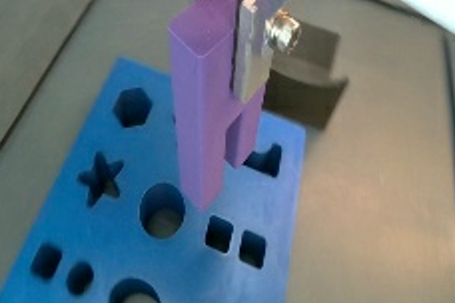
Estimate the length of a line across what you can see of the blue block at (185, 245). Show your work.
Real span ~ 22.6 cm
Edges: (50, 194), (286, 284)
Apparent span = sqrt((286 - 50)**2 + (284 - 194)**2) = 253 px
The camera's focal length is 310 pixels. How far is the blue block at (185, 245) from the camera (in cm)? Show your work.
Depth = focal length * real span / apparent span = 310 * 22.6 / 253 = 27.7 cm
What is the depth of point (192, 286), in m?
0.268
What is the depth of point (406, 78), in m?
0.450
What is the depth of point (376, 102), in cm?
42.8
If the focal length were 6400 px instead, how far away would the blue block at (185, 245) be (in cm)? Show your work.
Depth = focal length * real span / apparent span = 6400 * 22.6 / 253 = 571.7 cm
